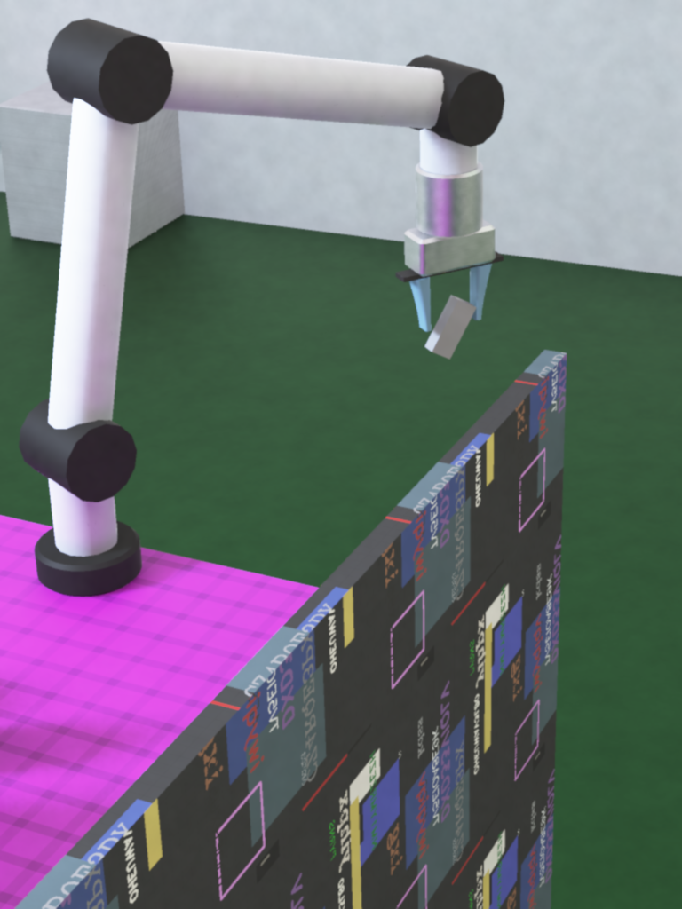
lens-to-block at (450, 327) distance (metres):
2.1
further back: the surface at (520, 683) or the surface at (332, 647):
surface at (520, 683)
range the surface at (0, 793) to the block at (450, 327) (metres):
0.8
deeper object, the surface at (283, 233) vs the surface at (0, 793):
surface at (283, 233)
